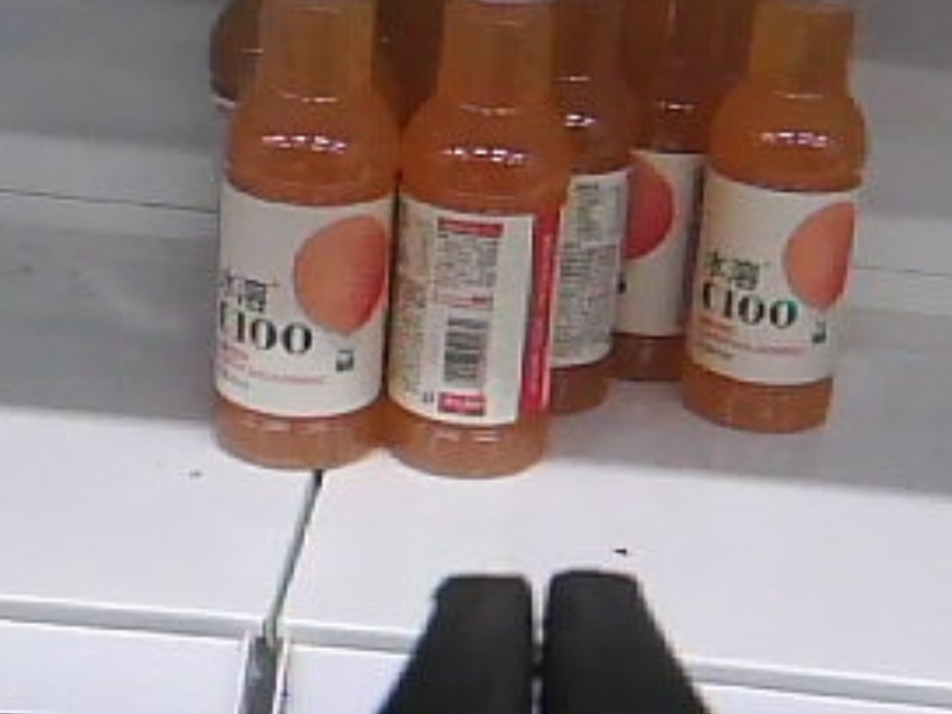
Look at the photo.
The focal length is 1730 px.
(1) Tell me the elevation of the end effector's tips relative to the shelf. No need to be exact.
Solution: The tips are 24 cm up.
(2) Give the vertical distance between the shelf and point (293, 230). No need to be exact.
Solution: Its height is 10 cm.
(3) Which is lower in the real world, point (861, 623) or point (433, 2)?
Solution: It's point (861, 623).
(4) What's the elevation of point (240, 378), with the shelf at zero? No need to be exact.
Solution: It's 3 cm up.
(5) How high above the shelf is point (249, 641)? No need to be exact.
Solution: It's 0 cm up.
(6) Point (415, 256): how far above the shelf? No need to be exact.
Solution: Its height is 8 cm.
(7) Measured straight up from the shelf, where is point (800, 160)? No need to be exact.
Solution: Its height is 12 cm.
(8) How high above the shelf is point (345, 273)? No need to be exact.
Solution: It's 8 cm up.
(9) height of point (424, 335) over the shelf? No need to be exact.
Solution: Its height is 6 cm.
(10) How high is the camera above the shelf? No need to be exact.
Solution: The camera is at 31 cm.
